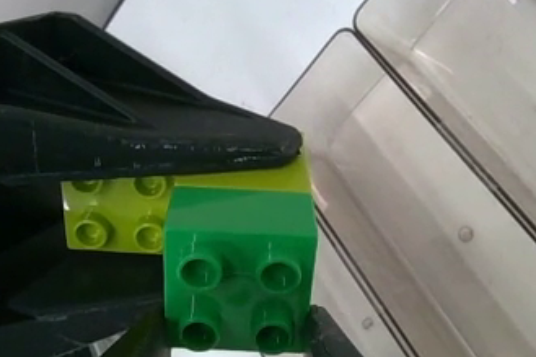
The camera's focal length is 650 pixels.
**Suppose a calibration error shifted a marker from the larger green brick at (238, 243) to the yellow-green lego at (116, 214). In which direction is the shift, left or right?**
left

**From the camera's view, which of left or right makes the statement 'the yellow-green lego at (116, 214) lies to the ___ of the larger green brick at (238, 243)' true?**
left

